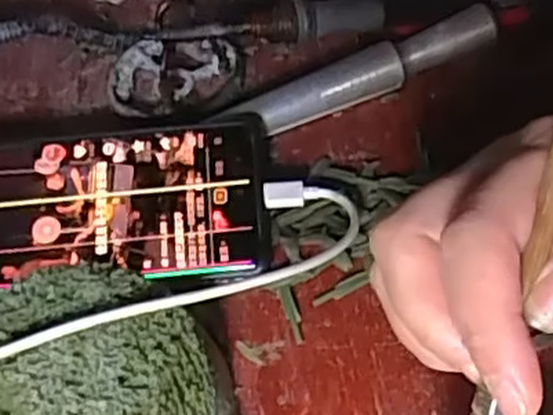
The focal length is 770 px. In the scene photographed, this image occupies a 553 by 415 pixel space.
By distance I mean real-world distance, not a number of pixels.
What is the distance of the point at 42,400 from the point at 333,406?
0.109 m

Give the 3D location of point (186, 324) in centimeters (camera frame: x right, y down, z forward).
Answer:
(-3.3, 4.3, 28.3)

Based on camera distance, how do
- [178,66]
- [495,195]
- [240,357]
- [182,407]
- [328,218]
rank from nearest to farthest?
1. [495,195]
2. [182,407]
3. [240,357]
4. [328,218]
5. [178,66]

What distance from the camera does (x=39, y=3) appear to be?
0.474 m

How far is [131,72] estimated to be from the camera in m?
0.418

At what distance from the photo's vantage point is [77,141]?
360mm

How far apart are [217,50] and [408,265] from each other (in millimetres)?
228

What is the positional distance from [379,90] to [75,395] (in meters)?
0.218

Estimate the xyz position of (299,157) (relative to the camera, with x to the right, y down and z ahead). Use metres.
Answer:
(0.012, -0.024, 0.384)

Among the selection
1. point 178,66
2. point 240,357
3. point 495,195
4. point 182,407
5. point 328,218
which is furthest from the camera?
point 178,66

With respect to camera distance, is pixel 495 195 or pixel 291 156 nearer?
pixel 495 195

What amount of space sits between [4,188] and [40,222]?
0.024 meters

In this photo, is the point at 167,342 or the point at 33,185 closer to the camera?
the point at 167,342

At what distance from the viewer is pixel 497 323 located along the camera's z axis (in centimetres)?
18.5

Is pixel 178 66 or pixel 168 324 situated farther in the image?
pixel 178 66

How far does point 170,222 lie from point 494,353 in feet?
0.620

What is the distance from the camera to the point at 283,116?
0.383 metres

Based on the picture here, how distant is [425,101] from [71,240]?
0.189m

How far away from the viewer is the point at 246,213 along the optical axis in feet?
1.123

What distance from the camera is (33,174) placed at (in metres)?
0.356

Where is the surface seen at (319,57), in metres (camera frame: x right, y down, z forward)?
(0.024, -0.082, 0.427)

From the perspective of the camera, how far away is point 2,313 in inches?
11.45

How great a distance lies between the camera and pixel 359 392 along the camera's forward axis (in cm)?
30.3
